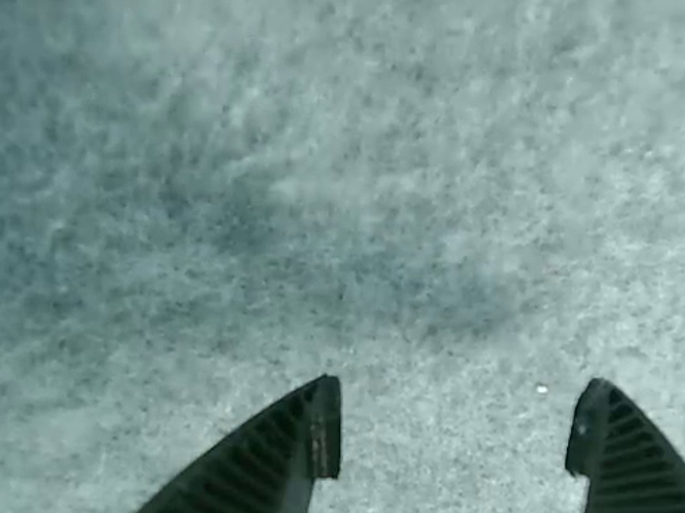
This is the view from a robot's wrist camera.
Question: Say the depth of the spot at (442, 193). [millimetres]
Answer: ~131 mm

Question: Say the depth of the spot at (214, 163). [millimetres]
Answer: ~132 mm

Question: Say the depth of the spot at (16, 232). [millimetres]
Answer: ~137 mm

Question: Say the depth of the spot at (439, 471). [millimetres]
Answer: ~146 mm

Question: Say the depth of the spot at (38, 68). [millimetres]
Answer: ~129 mm

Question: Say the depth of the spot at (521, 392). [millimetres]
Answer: ~140 mm

